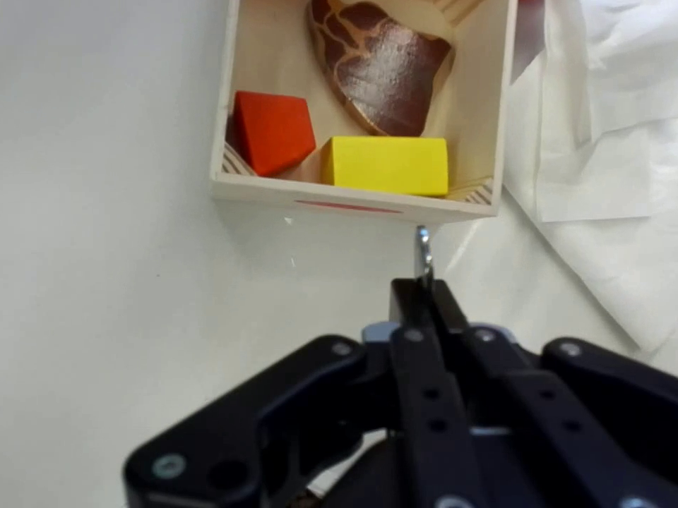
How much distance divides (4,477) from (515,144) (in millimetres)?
317

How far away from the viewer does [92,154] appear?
0.847 ft

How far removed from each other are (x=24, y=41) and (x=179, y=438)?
0.812 feet

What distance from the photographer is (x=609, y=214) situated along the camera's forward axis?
0.311m

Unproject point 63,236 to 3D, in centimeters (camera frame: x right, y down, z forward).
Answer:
(-13.7, -0.9, 25.5)

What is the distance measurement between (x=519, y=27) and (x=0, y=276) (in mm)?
316

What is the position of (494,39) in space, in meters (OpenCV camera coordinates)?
(0.076, -0.105, 0.257)

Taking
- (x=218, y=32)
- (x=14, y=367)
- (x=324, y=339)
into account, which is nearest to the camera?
(x=324, y=339)

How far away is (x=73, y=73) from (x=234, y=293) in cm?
13.8

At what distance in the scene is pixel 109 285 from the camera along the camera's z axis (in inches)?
10.21

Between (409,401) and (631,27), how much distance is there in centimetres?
27.7

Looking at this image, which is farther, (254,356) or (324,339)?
(254,356)

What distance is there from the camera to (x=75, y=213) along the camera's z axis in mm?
256

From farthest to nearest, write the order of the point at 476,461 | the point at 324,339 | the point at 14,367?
the point at 14,367 > the point at 324,339 > the point at 476,461

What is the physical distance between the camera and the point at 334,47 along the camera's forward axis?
0.899 feet

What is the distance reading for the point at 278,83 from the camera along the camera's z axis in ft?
0.913

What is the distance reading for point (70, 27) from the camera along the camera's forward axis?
0.842 feet

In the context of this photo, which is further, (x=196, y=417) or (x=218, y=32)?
(x=218, y=32)

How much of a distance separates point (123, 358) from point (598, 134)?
285 millimetres

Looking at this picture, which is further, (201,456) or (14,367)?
(14,367)

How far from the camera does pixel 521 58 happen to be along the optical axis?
12.37 inches

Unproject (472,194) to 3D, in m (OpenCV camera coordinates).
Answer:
(0.061, -0.027, 0.241)

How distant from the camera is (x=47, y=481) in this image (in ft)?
0.825
